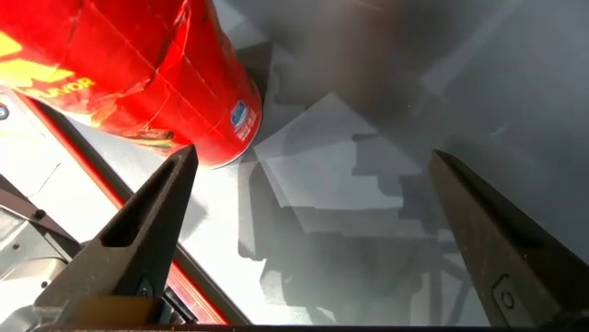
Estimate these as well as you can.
How much distance lies between the spot at pixel [347, 82] and the spot at pixel [473, 22], point to point? I need it in cm. Format: JSON
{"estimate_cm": 8.6}
Which would the camera see as farther away: the spot at pixel [188, 241] or the spot at pixel [159, 228]? Format: JSON
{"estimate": "spot at pixel [188, 241]"}
Tell me the distance between the camera and the spot at pixel [176, 98]. I need it in cm. Format: JSON
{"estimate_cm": 8.7}
Which one is more distant from the lens: the spot at pixel [212, 112] or the spot at pixel [347, 82]? Format: JSON
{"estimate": "spot at pixel [347, 82]"}
